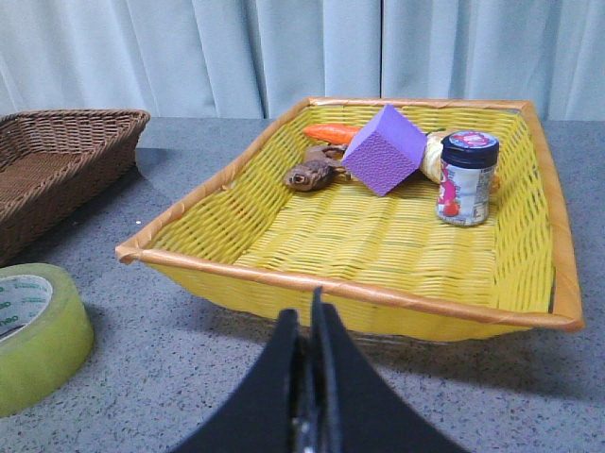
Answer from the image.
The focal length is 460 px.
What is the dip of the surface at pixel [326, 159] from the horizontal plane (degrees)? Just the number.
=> 9
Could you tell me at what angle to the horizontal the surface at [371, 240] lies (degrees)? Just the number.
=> 3
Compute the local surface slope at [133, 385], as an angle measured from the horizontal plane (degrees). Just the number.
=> 0
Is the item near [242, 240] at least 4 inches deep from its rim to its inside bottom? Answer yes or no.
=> No.
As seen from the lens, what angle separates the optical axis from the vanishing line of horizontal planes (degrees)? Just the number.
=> 32
